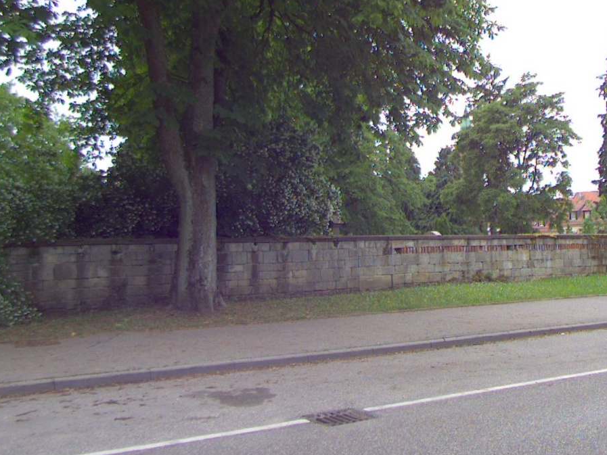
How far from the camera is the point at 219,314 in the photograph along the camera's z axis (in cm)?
1178

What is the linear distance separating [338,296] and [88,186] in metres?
6.42

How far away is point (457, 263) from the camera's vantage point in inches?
703

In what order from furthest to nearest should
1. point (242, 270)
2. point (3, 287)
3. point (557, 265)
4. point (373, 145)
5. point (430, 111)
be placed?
point (373, 145)
point (557, 265)
point (242, 270)
point (430, 111)
point (3, 287)

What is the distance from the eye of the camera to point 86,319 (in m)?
11.4

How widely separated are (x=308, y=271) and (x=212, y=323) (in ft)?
16.3

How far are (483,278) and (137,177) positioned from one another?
8825mm

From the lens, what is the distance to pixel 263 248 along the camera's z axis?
15.2 metres

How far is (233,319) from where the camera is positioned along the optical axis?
37.2 feet

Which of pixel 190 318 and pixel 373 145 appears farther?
pixel 373 145

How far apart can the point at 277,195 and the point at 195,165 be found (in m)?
2.98

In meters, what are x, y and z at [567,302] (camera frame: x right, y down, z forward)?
(5.38, 1.48, 13.14)

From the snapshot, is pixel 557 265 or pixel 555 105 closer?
pixel 557 265

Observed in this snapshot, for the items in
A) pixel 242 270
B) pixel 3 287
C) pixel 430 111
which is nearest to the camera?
pixel 3 287

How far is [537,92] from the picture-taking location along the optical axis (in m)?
53.0

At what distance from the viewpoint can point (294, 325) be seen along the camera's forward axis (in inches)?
428

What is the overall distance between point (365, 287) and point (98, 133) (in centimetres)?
798

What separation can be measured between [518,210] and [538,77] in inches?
431

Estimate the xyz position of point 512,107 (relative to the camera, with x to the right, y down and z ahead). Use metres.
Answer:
(16.71, -9.23, 51.50)

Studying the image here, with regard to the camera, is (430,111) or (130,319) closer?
(130,319)

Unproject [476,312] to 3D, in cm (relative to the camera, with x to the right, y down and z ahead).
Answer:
(314, 148, 1185)

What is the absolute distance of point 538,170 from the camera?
60.1m

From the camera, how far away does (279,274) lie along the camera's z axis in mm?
15350
